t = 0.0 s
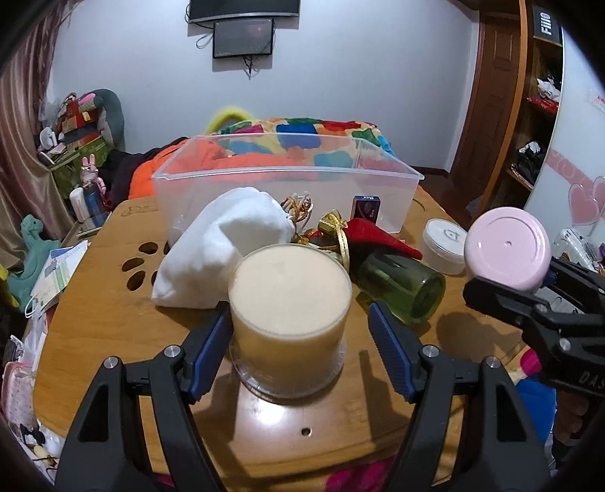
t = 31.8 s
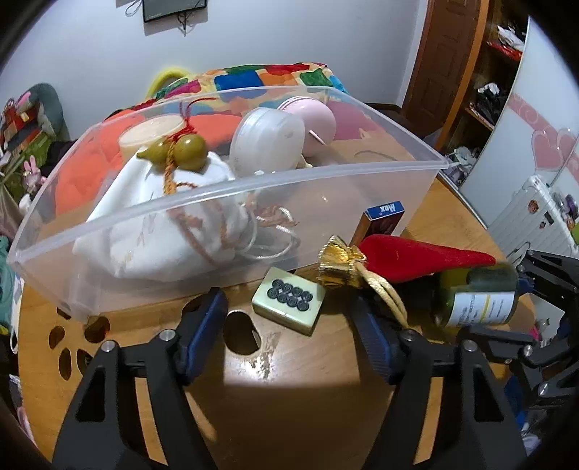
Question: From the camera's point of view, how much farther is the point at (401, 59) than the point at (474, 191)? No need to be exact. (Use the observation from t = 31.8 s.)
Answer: 490 millimetres

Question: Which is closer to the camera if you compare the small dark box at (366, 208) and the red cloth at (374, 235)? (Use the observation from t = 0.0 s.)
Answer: the red cloth

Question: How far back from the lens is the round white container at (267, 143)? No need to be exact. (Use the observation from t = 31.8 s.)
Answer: 143 millimetres

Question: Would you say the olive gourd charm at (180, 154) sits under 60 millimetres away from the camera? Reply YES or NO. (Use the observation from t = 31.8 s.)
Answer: NO

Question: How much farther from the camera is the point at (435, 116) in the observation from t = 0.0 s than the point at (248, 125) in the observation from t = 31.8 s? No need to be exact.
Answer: 1565 millimetres

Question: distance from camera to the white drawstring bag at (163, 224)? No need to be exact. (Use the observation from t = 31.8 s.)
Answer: 84 millimetres

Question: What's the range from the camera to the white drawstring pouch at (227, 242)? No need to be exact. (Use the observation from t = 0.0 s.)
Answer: 102 millimetres

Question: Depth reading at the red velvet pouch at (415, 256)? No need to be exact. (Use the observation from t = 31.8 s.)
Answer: 89 millimetres

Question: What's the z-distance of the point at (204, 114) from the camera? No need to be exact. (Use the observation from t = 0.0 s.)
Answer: 1378 millimetres

